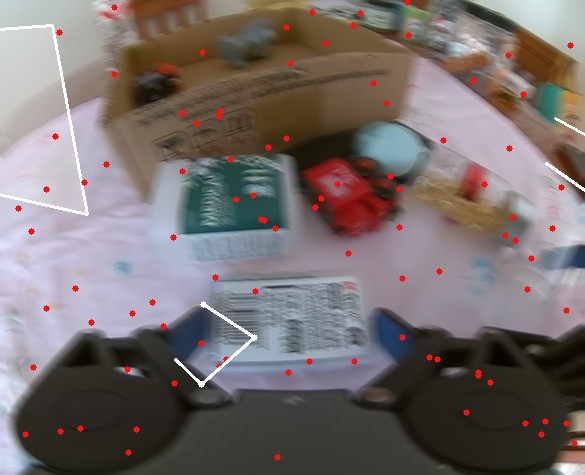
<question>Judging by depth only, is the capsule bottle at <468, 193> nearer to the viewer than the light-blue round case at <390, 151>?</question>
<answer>yep</answer>
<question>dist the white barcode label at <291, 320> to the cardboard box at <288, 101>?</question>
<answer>14.4 cm</answer>
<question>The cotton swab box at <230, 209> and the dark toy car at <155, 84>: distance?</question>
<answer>20.8 cm</answer>
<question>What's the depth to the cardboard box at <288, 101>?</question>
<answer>18.5 cm</answer>
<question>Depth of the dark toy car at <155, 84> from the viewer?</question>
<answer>24.2 cm</answer>
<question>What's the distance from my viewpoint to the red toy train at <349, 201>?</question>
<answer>16.6 cm</answer>
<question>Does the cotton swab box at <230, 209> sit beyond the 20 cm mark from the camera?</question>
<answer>nope</answer>
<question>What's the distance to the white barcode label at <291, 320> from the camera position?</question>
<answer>14.2 cm</answer>
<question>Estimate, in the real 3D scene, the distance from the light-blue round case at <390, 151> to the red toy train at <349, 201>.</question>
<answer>5.8 cm</answer>
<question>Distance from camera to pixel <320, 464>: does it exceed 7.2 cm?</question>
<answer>nope</answer>
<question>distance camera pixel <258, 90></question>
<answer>16.8 cm</answer>
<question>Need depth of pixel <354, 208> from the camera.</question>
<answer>16.8 cm</answer>
